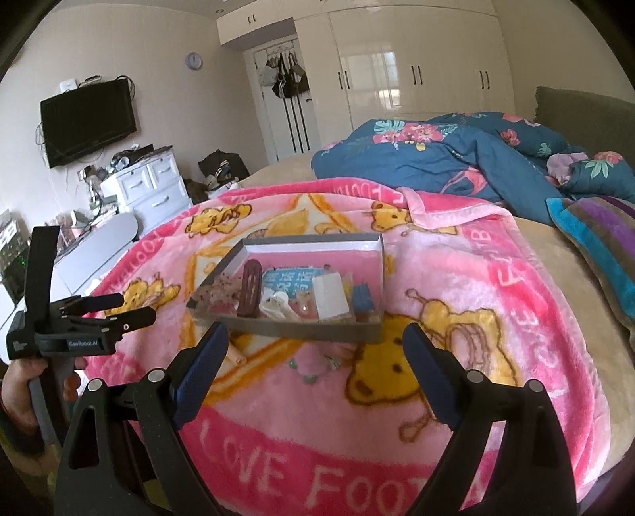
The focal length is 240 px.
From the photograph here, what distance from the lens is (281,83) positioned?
8.836 ft

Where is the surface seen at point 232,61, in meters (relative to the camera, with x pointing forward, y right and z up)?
(2.280, -1.107, 2.638)

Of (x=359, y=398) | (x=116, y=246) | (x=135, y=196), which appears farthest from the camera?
(x=135, y=196)

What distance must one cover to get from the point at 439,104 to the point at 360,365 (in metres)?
2.774

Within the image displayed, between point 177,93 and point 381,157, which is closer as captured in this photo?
point 381,157

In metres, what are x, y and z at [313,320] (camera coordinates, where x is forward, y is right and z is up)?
(0.342, -0.003, -0.085)

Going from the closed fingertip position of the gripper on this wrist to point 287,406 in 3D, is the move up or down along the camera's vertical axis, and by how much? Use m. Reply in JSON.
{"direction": "down", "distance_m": 0.124}

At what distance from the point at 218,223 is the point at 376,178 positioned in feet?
1.624

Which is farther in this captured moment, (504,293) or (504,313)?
(504,293)

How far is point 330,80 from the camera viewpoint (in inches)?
84.02

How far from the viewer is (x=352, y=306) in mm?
312

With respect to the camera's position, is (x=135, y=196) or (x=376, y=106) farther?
(x=376, y=106)

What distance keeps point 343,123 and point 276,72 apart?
4.472 feet

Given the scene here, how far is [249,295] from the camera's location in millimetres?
372

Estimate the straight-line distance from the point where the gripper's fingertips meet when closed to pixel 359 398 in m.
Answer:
0.157

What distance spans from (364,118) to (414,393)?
274.2 centimetres

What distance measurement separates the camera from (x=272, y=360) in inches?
11.56

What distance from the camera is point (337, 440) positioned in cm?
19.1

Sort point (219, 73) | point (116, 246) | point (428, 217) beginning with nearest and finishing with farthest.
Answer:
point (428, 217), point (116, 246), point (219, 73)

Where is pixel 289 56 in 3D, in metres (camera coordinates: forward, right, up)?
(2.444, -0.359, 2.778)

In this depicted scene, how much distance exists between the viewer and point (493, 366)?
207mm

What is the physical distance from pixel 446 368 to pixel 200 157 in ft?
8.745

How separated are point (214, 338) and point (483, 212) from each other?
0.571 m

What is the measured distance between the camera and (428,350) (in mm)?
86

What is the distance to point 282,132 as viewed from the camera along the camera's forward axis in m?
3.195

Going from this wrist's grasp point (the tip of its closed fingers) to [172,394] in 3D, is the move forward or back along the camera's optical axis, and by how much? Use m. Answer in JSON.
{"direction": "back", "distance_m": 0.065}

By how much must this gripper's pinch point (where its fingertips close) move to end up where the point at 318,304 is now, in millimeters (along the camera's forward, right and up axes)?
(189, 2, -21)
